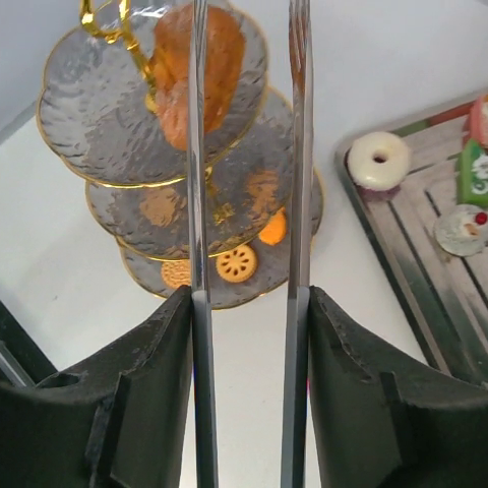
From the end effector fingertips to the white donut it is 15 inches.
To be level with the orange cookie near x=236, y=261, the gripper must still advance 8 inches.
To line up with the orange cookie near x=236, y=261, the gripper must shift left.
